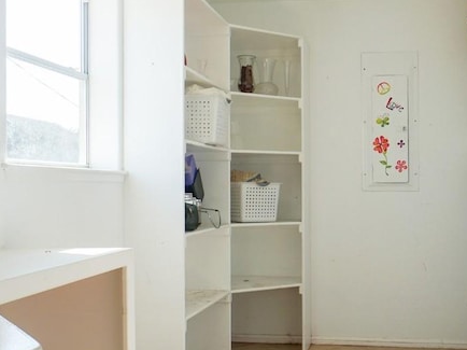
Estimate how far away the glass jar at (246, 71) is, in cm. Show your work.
Edge pixels: (246, 55), (246, 93)
True size ≈ 23.9 cm
Apparent size = 93 − 55 = 38 px
Focal length ≈ 600 px
Depth = focal length × true size / apparent size = 600 × 23.9 / 38 = 377.4 cm
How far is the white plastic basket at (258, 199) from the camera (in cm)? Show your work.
Edge pixels: (230, 202), (279, 202)
True size ≈ 29.6 cm
Apparent size = 279 − 230 = 49 px
Depth = focal length × true size / apparent size = 600 × 29.6 / 49 = 362.4 cm
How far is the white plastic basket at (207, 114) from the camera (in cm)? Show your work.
Edge pixels: (211, 88), (211, 146)
True size ≈ 30.2 cm
Apparent size = 146 − 88 = 58 px
Depth = focal length × true size / apparent size = 600 × 30.2 / 58 = 312.4 cm
